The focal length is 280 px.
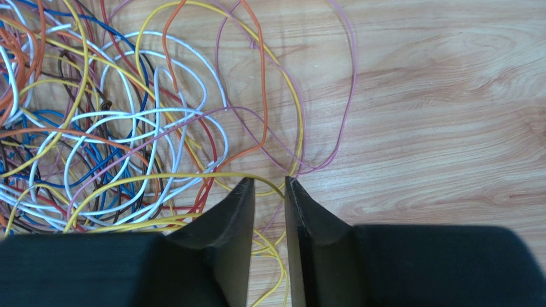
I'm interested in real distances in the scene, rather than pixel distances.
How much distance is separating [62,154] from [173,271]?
195 millimetres

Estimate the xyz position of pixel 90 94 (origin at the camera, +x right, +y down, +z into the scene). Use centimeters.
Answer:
(-11.7, -3.8, 17.8)

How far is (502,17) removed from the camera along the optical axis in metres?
0.174

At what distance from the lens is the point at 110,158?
172 millimetres

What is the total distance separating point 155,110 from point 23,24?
0.300 feet

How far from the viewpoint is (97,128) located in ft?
0.563

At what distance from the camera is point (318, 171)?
18.7cm

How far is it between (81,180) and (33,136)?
0.041 metres

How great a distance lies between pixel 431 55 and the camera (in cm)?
17.7

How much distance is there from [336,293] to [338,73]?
16.0cm

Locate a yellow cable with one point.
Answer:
(192, 175)

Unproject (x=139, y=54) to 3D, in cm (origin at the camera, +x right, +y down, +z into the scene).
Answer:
(-8.5, -6.4, 17.8)

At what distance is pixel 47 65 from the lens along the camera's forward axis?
0.181m

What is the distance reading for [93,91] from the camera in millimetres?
174

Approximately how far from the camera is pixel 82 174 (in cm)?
18.8
